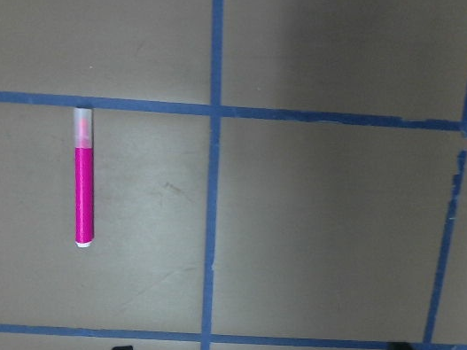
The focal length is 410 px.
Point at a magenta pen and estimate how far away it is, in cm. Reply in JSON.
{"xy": [83, 181], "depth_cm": 39.6}
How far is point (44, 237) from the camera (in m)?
0.414
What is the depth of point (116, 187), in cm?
40.2
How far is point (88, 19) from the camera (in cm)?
36.4
